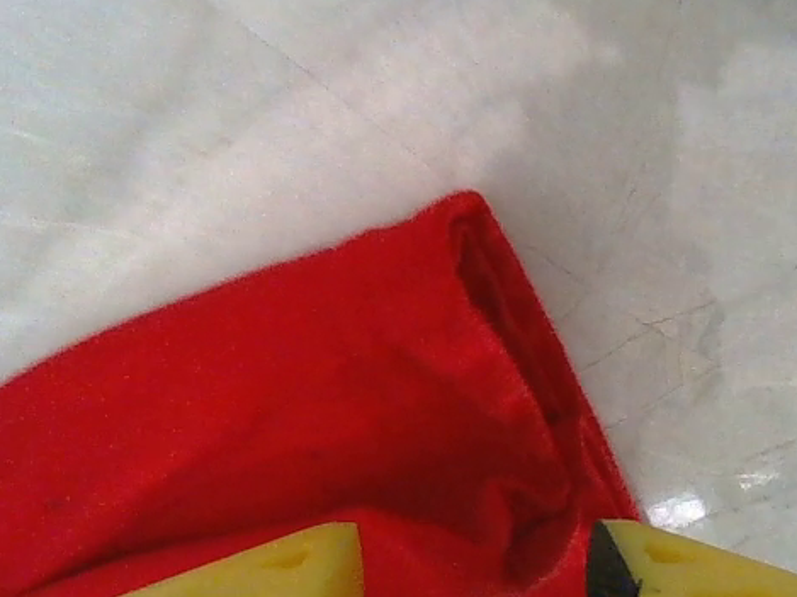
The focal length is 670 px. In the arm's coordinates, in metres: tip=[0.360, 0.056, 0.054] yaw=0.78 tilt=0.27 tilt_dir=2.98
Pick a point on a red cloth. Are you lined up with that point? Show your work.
Red cloth: pixel (379, 381)
Going straight down, the gripper lands at: (508, 428)
Offset right in the image ≈ -0.027 m
Offset up in the image ≈ 0.008 m
Image right, in the arm's axes = (cos(yaw), sin(yaw)) = (cos(0.78), sin(0.78)) = (0.711, 0.703)
Image up, in the arm's axes = (-sin(yaw), cos(yaw)) = (-0.703, 0.711)
Move = offset right × image right + offset up × image up = -0.027 × (0.711, 0.703) + 0.008 × (-0.703, 0.711) = (-0.025, -0.013) m
Target = tip + move = (0.360, 0.056) + (-0.025, -0.013) = (0.335, 0.043) m
Distance to move = √((-0.025)² + (-0.013)²) = 0.028 m
Lined up (within 0.02 m)? 0.028 ≥ 0.02, so no
